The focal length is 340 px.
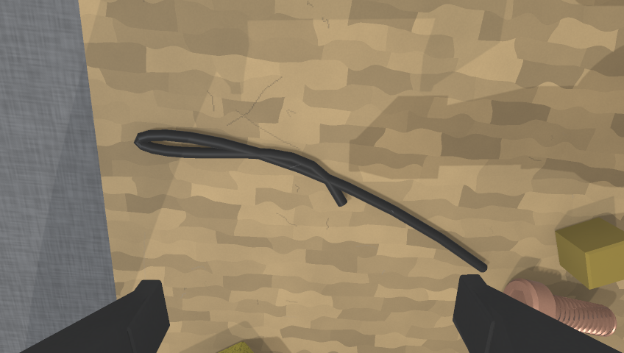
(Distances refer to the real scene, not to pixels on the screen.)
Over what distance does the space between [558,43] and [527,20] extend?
2.1cm

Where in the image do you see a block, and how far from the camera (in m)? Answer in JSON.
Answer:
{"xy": [592, 252], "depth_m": 0.188}

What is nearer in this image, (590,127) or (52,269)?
(590,127)

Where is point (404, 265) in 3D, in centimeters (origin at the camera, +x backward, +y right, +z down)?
(-22.1, 6.0, 5.8)

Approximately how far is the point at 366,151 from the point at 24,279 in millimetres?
237

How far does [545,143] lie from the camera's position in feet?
0.64

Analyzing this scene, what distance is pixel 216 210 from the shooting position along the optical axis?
0.676 ft

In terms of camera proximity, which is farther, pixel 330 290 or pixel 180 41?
pixel 330 290

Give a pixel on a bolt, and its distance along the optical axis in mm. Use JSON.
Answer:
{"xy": [564, 307], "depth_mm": 207}

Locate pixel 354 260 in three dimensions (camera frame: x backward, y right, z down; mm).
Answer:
(-219, 27, 55)

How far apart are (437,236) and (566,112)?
0.10 meters

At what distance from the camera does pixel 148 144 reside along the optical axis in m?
0.19

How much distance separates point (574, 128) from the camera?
0.19 metres

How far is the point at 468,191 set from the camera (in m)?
0.20

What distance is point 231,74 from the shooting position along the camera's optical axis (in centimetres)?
17.9

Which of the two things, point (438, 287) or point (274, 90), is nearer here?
point (274, 90)

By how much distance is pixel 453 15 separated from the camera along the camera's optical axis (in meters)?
0.17

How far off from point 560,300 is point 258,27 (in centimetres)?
24.1

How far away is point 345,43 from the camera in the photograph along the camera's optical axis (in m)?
0.17
